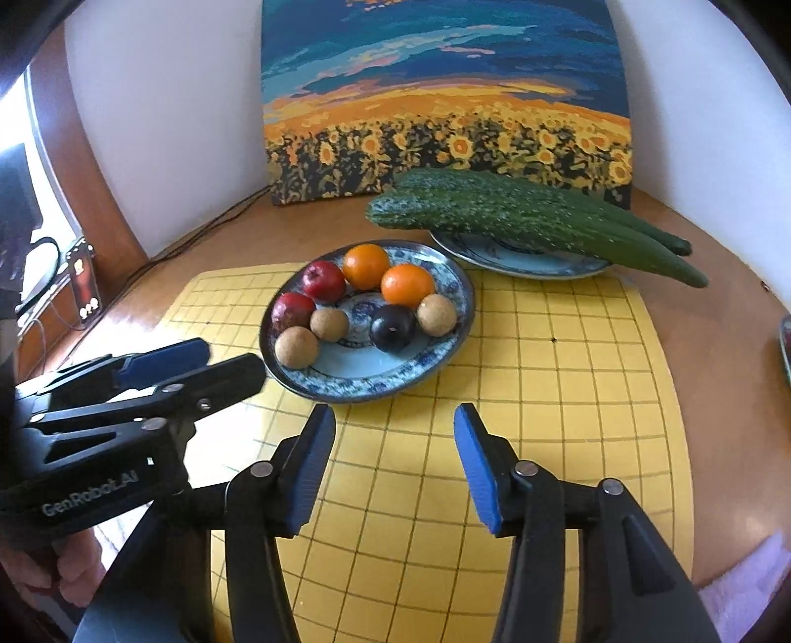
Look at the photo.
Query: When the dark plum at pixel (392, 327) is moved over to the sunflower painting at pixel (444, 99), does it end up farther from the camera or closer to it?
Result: farther
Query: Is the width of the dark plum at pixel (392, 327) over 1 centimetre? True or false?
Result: True.
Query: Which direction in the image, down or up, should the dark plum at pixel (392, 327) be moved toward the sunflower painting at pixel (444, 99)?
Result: up
